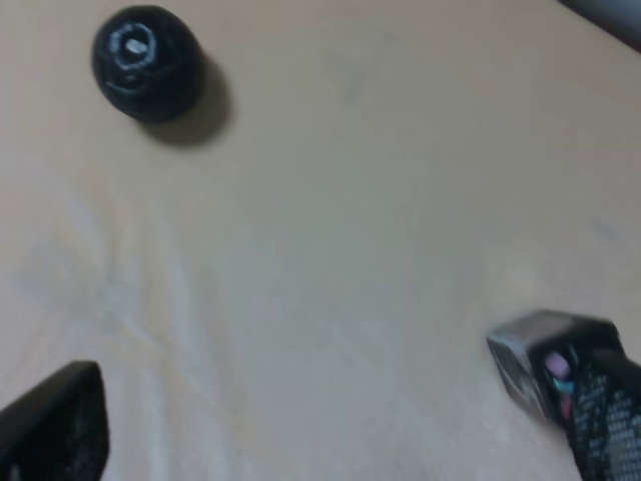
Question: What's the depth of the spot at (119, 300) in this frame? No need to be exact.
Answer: 14 in

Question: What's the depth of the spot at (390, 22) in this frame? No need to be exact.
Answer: 14 in

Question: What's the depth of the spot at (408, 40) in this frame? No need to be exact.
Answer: 14 in

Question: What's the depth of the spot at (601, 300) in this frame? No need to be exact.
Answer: 14 in

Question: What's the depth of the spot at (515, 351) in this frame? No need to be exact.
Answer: 12 in

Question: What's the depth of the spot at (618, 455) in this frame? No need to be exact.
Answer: 4 in

